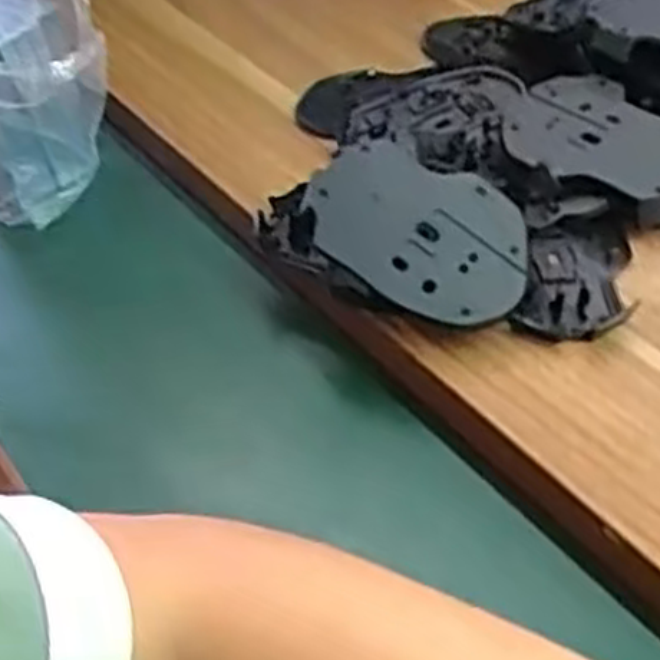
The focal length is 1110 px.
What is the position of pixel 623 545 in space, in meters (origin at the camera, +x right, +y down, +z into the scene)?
(0.117, 0.086, 0.447)

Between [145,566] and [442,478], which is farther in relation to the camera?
[442,478]

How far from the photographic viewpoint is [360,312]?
533 mm

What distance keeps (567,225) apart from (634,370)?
0.093 metres

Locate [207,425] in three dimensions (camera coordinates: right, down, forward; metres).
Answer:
(-0.059, 0.046, 0.527)

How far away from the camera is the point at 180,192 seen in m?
0.633

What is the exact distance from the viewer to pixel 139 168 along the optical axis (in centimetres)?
65.9

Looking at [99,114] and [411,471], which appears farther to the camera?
[99,114]

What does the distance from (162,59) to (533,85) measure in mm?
229

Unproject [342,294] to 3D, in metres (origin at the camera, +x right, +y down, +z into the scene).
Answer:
(0.006, -0.017, 0.535)

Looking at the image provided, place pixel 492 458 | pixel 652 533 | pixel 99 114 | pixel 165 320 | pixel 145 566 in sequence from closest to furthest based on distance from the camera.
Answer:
1. pixel 145 566
2. pixel 652 533
3. pixel 492 458
4. pixel 165 320
5. pixel 99 114

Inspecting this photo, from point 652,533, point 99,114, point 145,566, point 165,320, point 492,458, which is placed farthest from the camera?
point 99,114

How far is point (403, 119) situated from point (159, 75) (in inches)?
6.49

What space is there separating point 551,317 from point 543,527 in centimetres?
10.4

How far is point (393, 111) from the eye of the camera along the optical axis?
0.642m

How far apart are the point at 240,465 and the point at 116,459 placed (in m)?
0.059

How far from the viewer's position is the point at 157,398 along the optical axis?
53.3 centimetres

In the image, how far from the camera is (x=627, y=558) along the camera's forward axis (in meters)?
0.448

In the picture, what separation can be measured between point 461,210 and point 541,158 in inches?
3.24

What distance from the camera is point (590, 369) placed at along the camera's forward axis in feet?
1.670

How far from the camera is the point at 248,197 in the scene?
23.23 inches

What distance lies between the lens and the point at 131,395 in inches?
21.12

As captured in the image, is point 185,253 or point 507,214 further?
point 185,253
